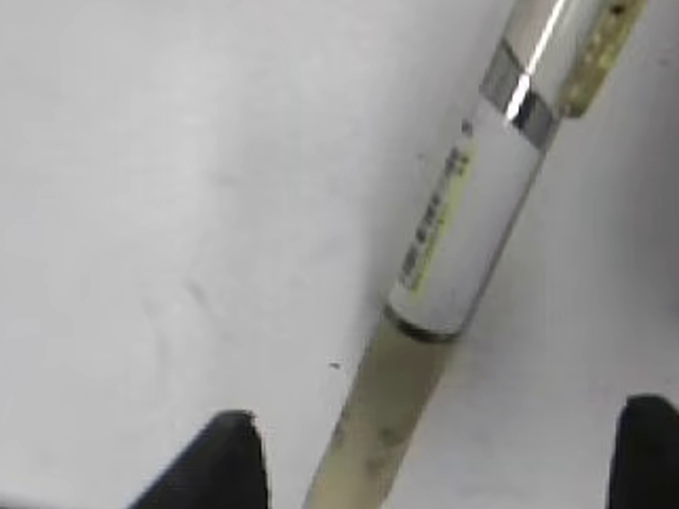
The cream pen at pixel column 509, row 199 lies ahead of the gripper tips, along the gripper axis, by 36 millimeters.
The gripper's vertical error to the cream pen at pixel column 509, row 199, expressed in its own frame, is 22 millimeters up.
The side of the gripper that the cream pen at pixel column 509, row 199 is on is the right.
